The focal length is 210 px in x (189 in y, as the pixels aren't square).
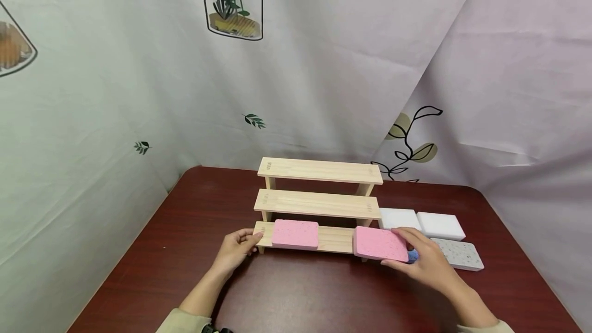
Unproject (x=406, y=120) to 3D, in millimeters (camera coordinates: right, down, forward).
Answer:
(274, -134, 550)

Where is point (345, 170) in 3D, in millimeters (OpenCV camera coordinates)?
(113, 10, 536)

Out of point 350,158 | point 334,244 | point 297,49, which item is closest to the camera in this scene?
point 297,49

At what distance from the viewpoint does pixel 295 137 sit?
2.039ft

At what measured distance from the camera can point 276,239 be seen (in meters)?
0.484

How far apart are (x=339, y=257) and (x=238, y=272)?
0.803 ft

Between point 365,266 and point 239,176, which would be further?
point 239,176

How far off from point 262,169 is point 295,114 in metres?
0.182

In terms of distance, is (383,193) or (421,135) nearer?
(421,135)

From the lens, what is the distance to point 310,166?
0.541 m

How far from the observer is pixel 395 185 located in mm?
716

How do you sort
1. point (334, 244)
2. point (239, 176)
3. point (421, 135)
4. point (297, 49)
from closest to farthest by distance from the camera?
point (297, 49) → point (334, 244) → point (421, 135) → point (239, 176)

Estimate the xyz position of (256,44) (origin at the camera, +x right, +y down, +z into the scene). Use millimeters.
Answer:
(-91, -279, 438)

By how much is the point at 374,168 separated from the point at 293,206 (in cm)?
22.7

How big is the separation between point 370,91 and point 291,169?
0.876 feet

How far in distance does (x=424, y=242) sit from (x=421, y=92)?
14.44 inches

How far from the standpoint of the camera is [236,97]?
1.759ft

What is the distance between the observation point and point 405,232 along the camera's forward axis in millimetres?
443

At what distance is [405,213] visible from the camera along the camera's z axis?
0.599 m

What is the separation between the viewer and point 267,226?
529 millimetres

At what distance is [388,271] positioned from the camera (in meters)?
0.503

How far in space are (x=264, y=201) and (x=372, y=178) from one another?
10.50 inches
